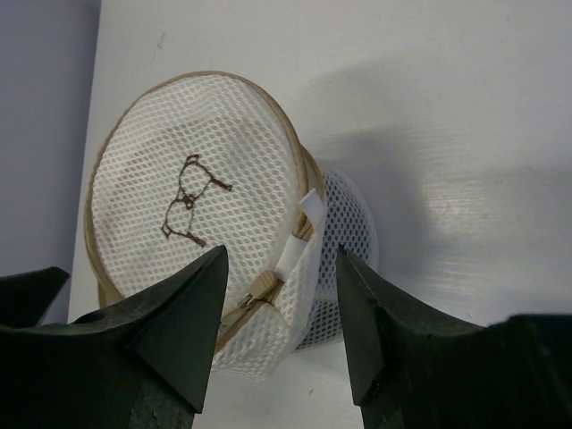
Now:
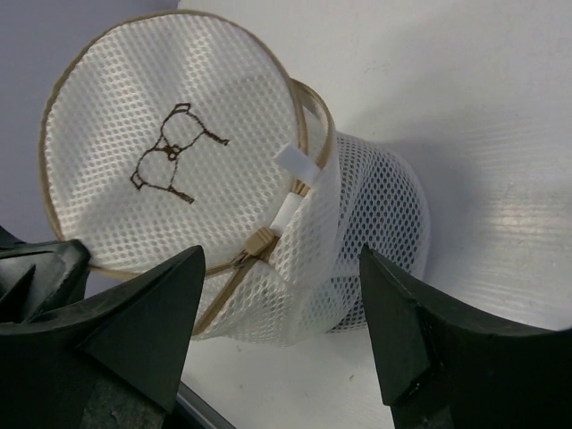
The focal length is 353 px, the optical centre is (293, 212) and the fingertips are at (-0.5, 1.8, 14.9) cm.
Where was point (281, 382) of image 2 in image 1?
[243, 401]
